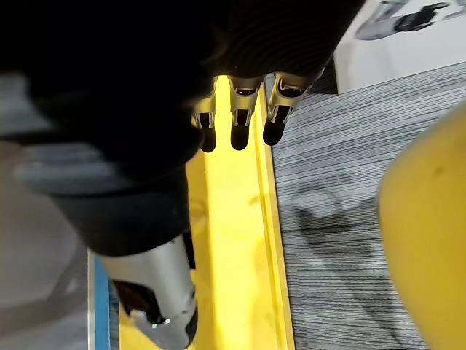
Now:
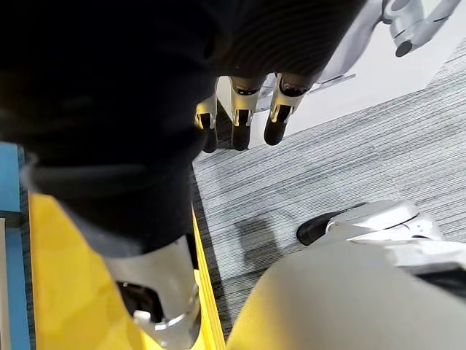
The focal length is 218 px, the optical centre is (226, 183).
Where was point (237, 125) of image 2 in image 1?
on the gripper
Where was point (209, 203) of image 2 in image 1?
[280, 152]
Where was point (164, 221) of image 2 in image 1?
on the gripper
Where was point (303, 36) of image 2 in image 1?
on the gripper
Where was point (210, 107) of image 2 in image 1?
on the gripper
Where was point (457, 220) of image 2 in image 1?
out of view
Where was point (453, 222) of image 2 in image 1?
out of view
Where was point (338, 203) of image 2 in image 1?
hidden
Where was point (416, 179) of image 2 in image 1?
out of view
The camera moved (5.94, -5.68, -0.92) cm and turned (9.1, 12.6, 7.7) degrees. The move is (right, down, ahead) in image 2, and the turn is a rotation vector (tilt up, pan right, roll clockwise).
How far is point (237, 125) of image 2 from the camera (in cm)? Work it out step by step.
In image 1: it moves with the camera, so can't triangulate
Depth ≈ 16.7 cm
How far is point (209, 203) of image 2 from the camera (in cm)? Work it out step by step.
In image 1: (280, 152)
Lens distortion: small
Corrected for the turn = (280, 152) rotated by (-9.1, -12.6, -7.7) degrees = (229, 184)
Shift in x = 229 - 209 = 20 px
Pixels from centre = 229 - 226 = 3 px
Depth = (focal length · move right - pixels from centre · move ahead) / shift = (218 · 5.94 - 3 · (-0.92)) / 20 = (1294.92 - (-2.76)) / 20 = 1297.68 / 20 = 64.9 cm
